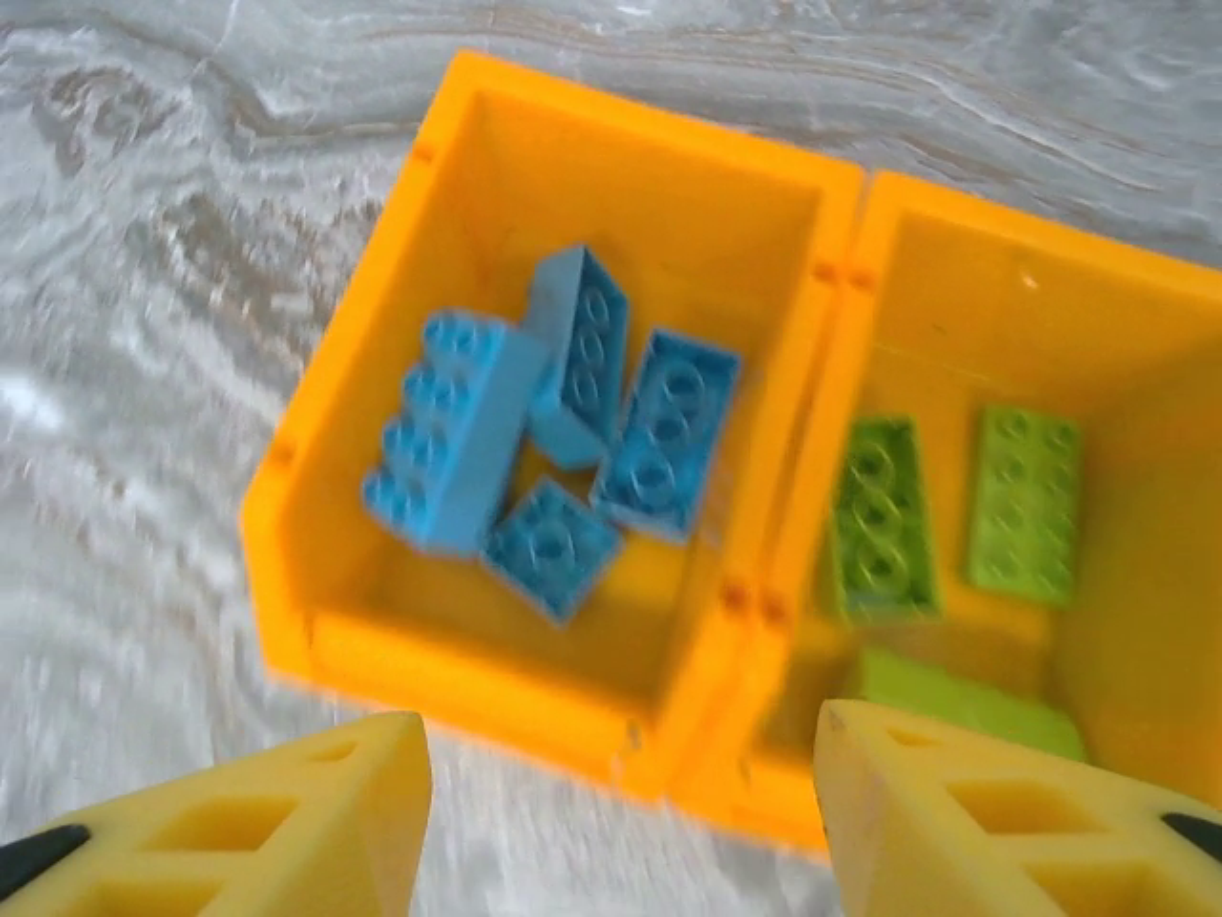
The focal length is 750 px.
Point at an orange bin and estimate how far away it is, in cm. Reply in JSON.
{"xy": [718, 228], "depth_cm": 22.5}
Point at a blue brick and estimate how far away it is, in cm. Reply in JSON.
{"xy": [652, 478], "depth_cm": 23.3}
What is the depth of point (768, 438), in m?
0.182
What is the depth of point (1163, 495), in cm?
21.1
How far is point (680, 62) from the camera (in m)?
0.303
